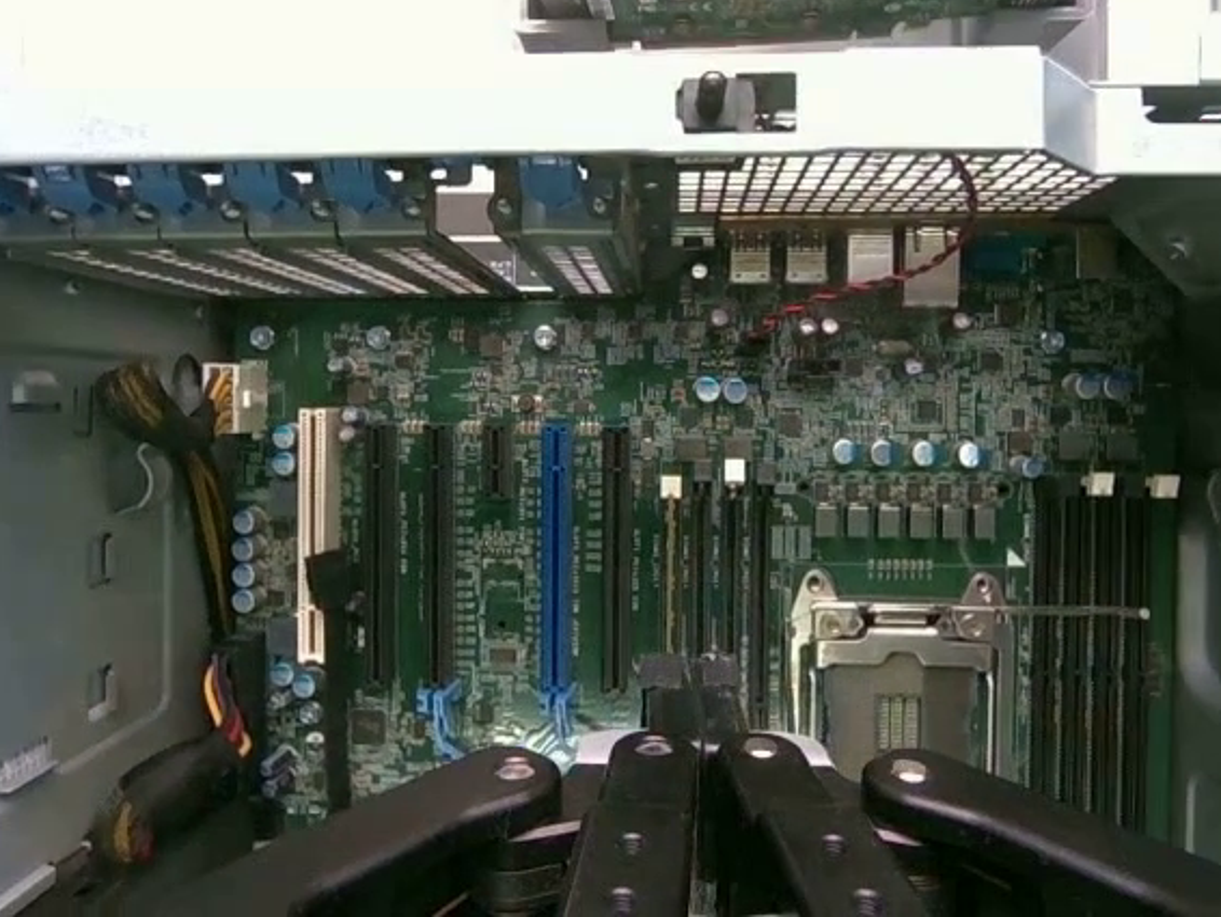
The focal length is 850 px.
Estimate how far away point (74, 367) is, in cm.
22.9
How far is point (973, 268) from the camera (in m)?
0.282
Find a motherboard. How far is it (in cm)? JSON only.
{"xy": [894, 497], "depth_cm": 28.6}
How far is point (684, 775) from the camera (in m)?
0.102
